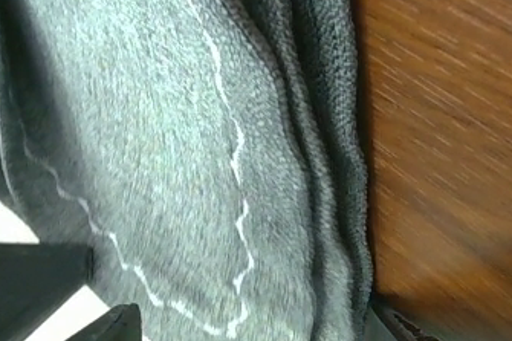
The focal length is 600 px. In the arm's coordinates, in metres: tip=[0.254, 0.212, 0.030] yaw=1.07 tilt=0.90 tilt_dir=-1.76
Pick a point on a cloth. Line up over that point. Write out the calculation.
Cloth: pixel (139, 74)
Going straight down, the gripper lands at: (270, 298)
Error right in the image ≈ -0.053 m
Error up in the image ≈ 0.034 m
Image right, in the arm's axes = (cos(yaw), sin(yaw)) = (cos(1.07), sin(1.07)) = (0.480, 0.877)
Image up, in the arm's axes = (-sin(yaw), cos(yaw)) = (-0.877, 0.480)
Move = error right × image right + error up × image up = -0.053 × (0.480, 0.877) + 0.034 × (-0.877, 0.480) = (-0.055, -0.030) m
Target = tip + move = (0.254, 0.212) + (-0.055, -0.030) = (0.199, 0.182) m
Distance to move = √((-0.055)² + (-0.030)²) = 0.063 m
Lined up before moving (within 0.02 m)? 0.063 ≥ 0.02, so no
